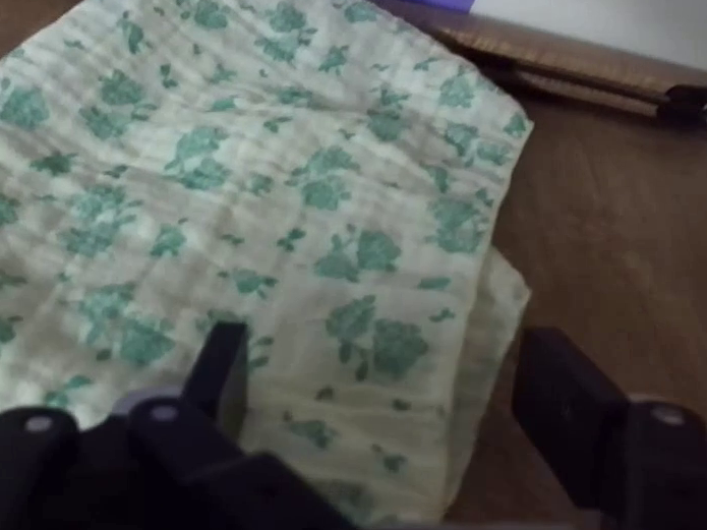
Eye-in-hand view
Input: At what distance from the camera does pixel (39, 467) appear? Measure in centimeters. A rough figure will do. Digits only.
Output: 10
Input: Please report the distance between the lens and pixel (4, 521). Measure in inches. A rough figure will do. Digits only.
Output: 3
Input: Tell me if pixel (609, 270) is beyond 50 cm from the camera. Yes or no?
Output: No.
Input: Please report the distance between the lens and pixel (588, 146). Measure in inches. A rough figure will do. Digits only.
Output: 12
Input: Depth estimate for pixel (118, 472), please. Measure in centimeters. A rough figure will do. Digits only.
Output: 11
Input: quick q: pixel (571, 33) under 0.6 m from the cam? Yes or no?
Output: Yes.
